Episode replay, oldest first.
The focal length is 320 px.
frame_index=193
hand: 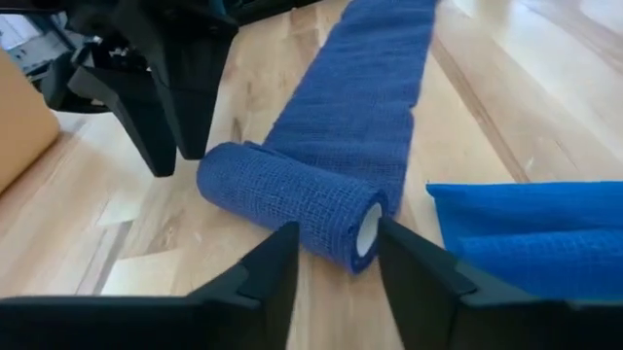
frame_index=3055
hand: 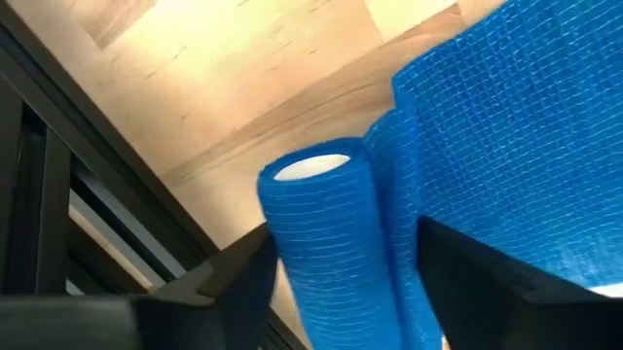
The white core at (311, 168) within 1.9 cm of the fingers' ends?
nope

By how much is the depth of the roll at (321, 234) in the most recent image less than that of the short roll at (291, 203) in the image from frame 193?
5.4 cm

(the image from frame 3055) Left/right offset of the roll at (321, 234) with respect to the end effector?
left by 0.8 cm

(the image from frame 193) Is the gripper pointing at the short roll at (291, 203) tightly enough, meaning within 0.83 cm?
nope

